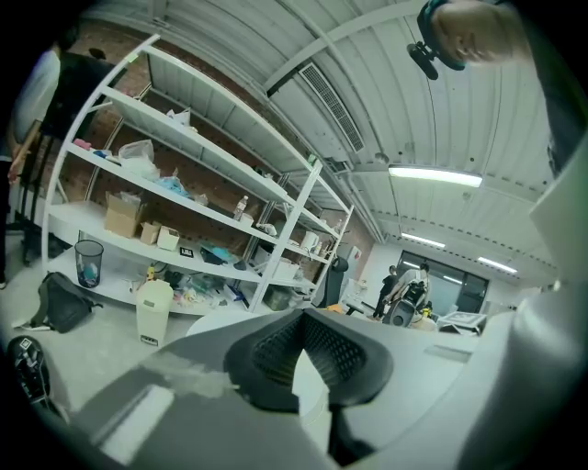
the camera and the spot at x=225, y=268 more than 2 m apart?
no
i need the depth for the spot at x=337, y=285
1.58 m
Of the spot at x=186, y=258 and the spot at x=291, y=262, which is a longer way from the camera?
the spot at x=291, y=262
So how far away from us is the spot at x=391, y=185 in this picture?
2.36 m
